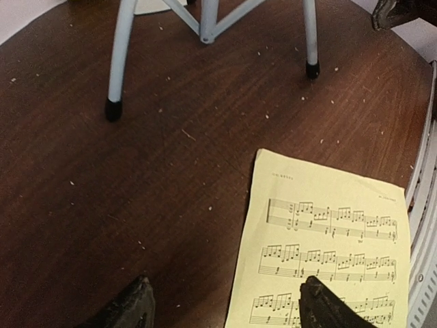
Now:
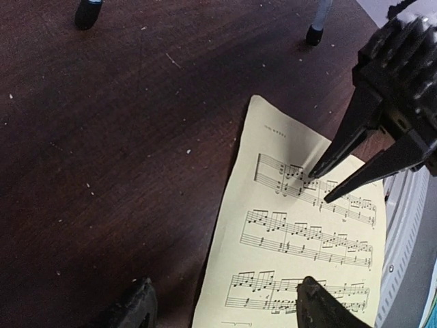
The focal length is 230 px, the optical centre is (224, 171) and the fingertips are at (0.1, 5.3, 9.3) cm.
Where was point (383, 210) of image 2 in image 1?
[405, 221]
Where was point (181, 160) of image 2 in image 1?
[206, 216]
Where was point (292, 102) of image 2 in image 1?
[297, 144]
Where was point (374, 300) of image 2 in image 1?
[401, 311]
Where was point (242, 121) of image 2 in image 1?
[251, 175]
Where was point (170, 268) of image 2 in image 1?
[204, 297]
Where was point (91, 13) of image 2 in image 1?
[115, 109]
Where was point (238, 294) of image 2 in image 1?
[260, 313]
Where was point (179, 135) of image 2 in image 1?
[202, 196]
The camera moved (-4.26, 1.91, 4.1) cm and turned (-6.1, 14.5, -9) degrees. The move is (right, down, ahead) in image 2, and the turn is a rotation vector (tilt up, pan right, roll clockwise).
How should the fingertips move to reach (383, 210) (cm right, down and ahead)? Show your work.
Same point in image 1: (405, 221)
Lens distortion: too large to triangulate
Depth ≈ 23.5 cm
Right of the camera ≈ 19.6 cm
Down from the camera ≈ 4.8 cm
From the fingertips = (right, down, depth) − fingertips = (19.6, 4.8, 23.5) − (0.1, 5.3, 9.3) = (19.5, -0.5, 14.2) cm
Between the fingers? no
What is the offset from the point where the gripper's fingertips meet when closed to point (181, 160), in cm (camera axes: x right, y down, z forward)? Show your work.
Same point in image 1: (206, 216)
Lens distortion: small
With the camera's turn undone = (206, 216) rotated by (6.1, -14.5, 9) degrees = (140, 185)
Shift in x = 140 − 181 = -41 px
Pixels from centre = 140 − 224 = -84 px
Depth = (focal length × move right − pixels from centre × move ahead) ÷ shift = (230 × (-4.26) − (-84) × 4.1) ÷ (-41) = (-979.8 − (-344.4)) ÷ (-41) = -635.4 ÷ (-41) = 15.5 cm
Right of the camera = (x − centre x) × depth ÷ focal length = (181 − 224) × 15.5 ÷ 230 = -2.9 cm
Down from the camera = (y − centre y) × depth ÷ focal length = (160 − 171) × 15.5 ÷ 230 = -0.7 cm
From the fingertips = (right, down, depth) − fingertips = (-2.9, -0.7, 15.5) − (0.1, 5.3, 9.3) = (-3.0, -6.0, 6.2) cm
Between the fingers? no
